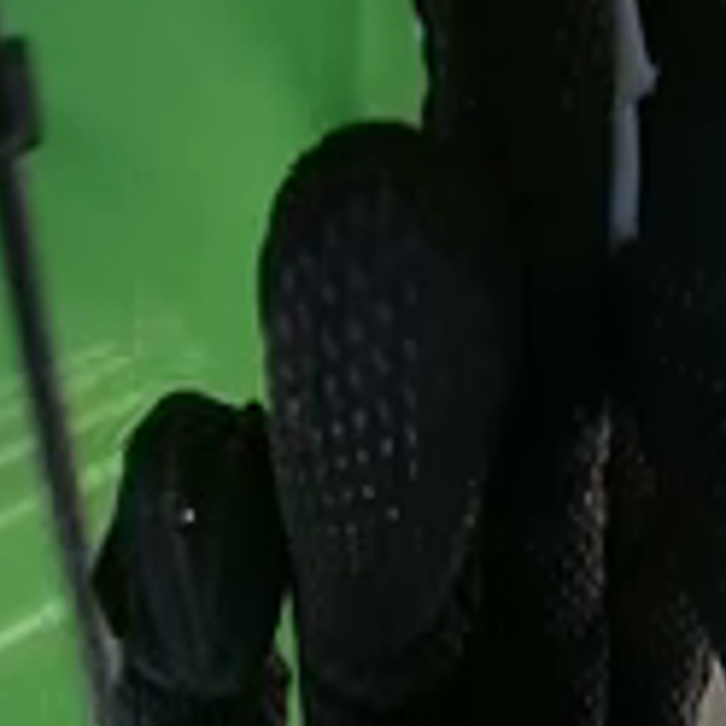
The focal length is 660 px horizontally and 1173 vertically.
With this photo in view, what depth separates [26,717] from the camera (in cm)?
111.8

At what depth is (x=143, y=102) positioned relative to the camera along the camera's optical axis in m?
1.10

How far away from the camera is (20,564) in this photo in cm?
109.6

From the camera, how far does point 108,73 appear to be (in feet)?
3.52

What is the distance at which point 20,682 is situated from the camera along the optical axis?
1.11 meters

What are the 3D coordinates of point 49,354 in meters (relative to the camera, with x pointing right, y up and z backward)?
(-0.163, 0.002, -0.361)

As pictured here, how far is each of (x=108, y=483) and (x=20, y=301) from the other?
827mm

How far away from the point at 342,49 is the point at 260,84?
0.501ft

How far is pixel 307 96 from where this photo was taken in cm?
119.3

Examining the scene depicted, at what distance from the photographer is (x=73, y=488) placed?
0.37 m

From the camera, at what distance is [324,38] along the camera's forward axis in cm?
119.6

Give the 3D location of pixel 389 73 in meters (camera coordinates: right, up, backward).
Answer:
(0.052, 0.299, -1.246)

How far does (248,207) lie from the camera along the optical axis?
1172mm

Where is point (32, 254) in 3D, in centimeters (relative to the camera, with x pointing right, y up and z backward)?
(-16.6, 3.0, -35.2)
